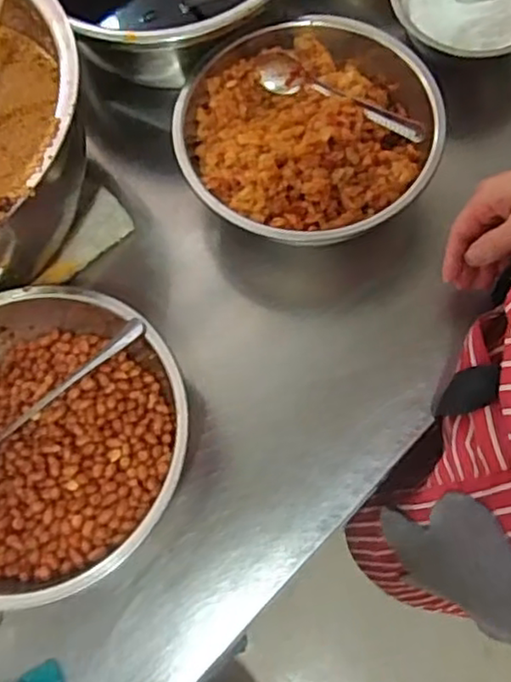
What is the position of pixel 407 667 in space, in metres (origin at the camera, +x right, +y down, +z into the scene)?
(0.278, 0.589, 1.220)

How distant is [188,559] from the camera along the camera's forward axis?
1.677 ft

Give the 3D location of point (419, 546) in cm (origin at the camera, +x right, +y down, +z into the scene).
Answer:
(13.8, 17.2, 56.0)

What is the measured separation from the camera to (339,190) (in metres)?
0.51

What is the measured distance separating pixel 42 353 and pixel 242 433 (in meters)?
0.17

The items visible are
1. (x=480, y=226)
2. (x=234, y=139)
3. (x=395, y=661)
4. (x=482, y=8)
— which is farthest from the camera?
(x=395, y=661)

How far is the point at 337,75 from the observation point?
55.2 centimetres

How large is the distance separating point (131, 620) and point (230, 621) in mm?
72

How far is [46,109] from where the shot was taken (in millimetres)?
547

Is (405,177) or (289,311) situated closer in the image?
(405,177)

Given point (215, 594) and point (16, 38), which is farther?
point (16, 38)

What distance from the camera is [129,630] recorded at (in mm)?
500

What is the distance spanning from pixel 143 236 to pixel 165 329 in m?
0.09

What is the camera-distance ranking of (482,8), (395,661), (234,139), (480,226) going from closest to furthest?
(480,226)
(234,139)
(482,8)
(395,661)

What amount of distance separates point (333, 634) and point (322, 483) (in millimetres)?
861

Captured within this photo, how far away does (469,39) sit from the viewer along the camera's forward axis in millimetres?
612

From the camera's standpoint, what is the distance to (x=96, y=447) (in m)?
0.50

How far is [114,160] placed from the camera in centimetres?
64.2

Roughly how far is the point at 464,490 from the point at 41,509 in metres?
0.29

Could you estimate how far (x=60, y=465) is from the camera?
496 millimetres

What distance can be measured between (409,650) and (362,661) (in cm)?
8.8

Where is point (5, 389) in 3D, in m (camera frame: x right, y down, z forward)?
(-0.193, 0.037, 0.542)

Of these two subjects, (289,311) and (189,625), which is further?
(289,311)
